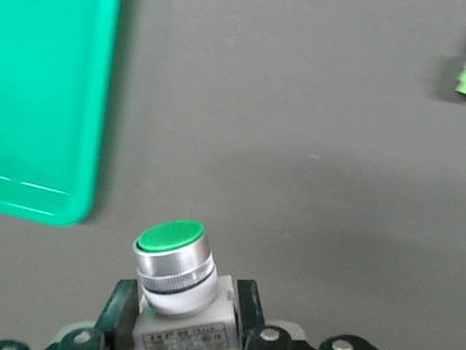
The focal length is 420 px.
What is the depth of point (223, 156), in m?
0.387
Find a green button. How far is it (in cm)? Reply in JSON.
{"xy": [171, 235], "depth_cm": 14.5}
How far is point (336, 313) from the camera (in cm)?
41.5
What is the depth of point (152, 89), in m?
0.381
